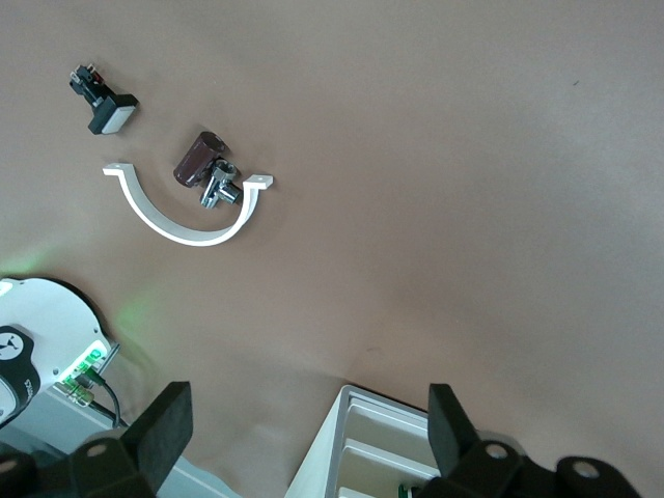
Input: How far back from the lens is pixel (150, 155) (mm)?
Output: 464 mm
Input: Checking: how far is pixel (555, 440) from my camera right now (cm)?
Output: 58.5 cm
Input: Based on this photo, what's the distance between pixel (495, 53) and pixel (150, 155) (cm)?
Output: 37.8 cm
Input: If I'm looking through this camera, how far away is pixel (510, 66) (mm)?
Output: 355 mm
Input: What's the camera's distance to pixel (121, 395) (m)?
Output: 0.722 m
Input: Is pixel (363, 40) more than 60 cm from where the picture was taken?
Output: no
